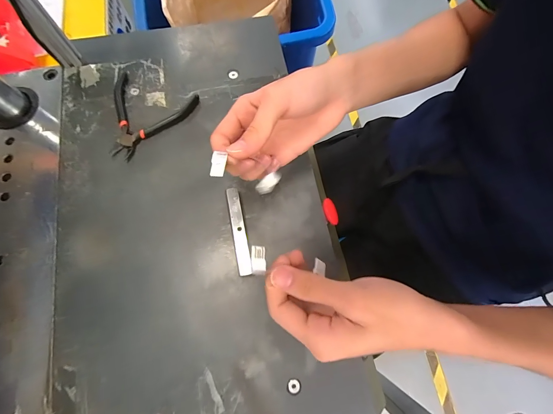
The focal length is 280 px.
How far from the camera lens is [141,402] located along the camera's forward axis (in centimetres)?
27.4

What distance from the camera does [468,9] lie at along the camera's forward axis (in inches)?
13.16

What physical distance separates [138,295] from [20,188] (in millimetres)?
196

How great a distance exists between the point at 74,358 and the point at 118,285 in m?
0.075

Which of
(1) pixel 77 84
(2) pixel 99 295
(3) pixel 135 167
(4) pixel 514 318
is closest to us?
(4) pixel 514 318

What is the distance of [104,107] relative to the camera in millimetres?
370

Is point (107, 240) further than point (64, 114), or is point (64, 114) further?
point (64, 114)

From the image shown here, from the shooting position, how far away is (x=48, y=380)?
0.277 m

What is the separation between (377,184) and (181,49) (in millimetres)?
351

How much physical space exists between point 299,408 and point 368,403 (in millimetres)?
71

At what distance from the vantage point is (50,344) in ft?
0.931

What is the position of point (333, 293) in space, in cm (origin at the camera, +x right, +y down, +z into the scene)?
(4.0, 6.1, 20.1)

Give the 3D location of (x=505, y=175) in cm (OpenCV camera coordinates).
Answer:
(27.4, -3.8, 33.2)

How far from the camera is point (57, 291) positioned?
0.299 meters

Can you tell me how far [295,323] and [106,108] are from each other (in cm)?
35.4

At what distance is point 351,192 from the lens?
454 mm

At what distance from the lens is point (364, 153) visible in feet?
1.575

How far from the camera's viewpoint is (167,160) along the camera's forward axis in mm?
350

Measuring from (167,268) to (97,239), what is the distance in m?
0.084

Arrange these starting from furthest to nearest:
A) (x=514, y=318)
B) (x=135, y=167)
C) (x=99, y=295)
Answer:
(x=135, y=167) → (x=99, y=295) → (x=514, y=318)

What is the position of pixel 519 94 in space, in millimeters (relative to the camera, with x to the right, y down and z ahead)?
(247, -114, 281)

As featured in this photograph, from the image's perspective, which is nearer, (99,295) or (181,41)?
(99,295)
